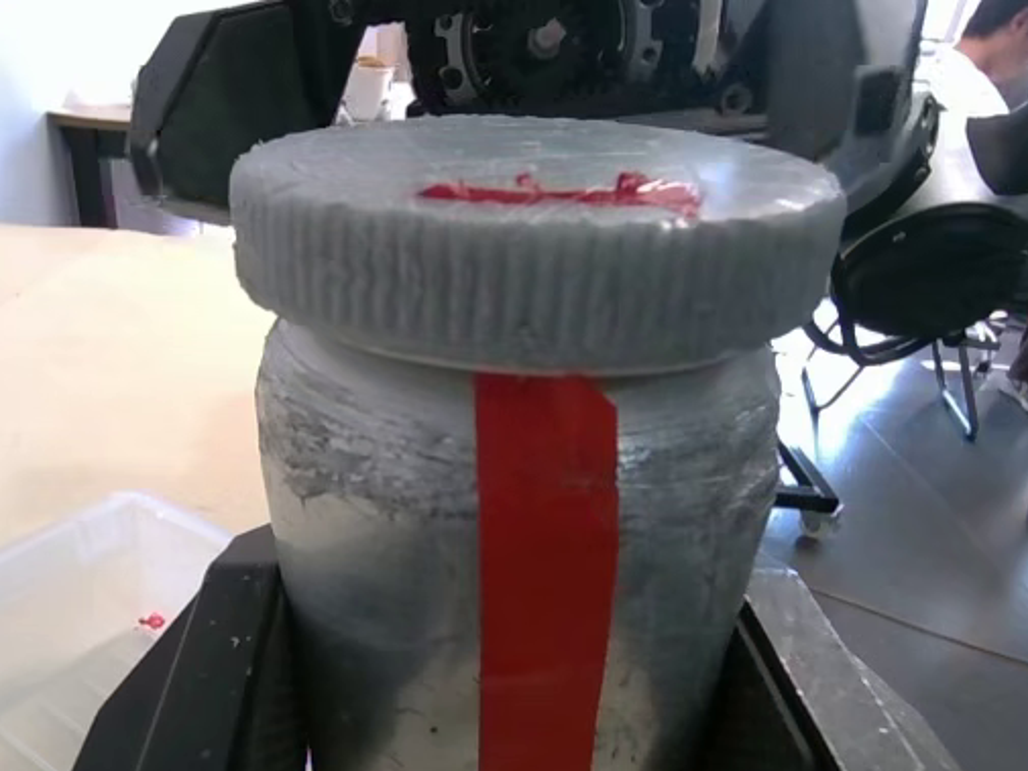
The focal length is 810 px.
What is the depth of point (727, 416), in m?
0.060
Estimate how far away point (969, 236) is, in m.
0.268
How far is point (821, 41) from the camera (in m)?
0.109
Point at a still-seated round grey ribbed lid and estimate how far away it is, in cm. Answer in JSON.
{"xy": [623, 314], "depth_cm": 5.3}
